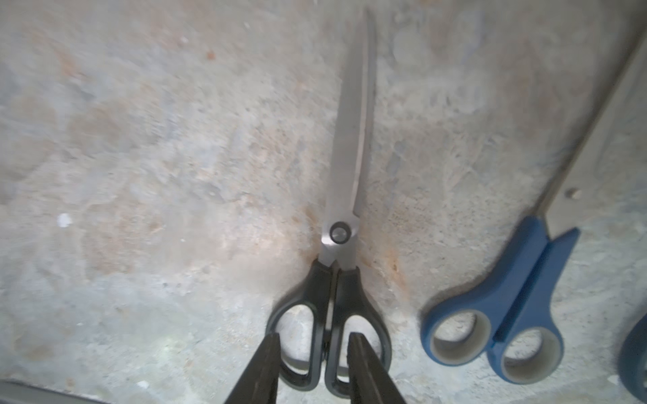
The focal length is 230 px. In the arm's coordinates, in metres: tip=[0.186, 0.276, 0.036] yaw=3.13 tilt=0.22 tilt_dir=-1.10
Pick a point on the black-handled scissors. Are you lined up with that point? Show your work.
Black-handled scissors: at (331, 283)
Where the gripper would land: (320, 311)
Offset right in the picture: about 0.005 m
Offset up in the picture: about 0.013 m
Picture right, in the arm's axes = (cos(yaw), sin(yaw)) = (cos(3.13), sin(3.13)) = (-1.000, 0.012)
Picture up, in the arm's axes = (-sin(yaw), cos(yaw)) = (-0.012, -1.000)
Move = offset right * picture right + offset up * picture up = 0.005 * (-1.000, 0.012) + 0.013 * (-0.012, -1.000) = (-0.005, -0.013) m
Goal = tip + move = (0.186, 0.276) + (-0.005, -0.013) = (0.181, 0.263) m
Length of the move = sqrt((-0.005)^2 + (-0.013)^2) = 0.014 m
Lined up (within 0.02 m)? 0.014 < 0.02, so yes
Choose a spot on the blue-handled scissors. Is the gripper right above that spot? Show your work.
Blue-handled scissors: at (509, 303)
Where the gripper would land: (320, 311)
Offset right in the picture: about 0.088 m
Offset up in the picture: about 0.008 m
Picture right, in the arm's axes = (cos(yaw), sin(yaw)) = (cos(3.13), sin(3.13)) = (-1.000, 0.012)
Picture up, in the arm's axes = (-sin(yaw), cos(yaw)) = (-0.012, -1.000)
Move = offset right * picture right + offset up * picture up = 0.088 * (-1.000, 0.012) + 0.008 * (-0.012, -1.000) = (-0.088, -0.007) m
Goal = tip + move = (0.186, 0.276) + (-0.088, -0.007) = (0.098, 0.269) m
Length of the move = sqrt((-0.088)^2 + (-0.007)^2) = 0.088 m
Lined up (within 0.02 m)? 0.088 >= 0.02, so no
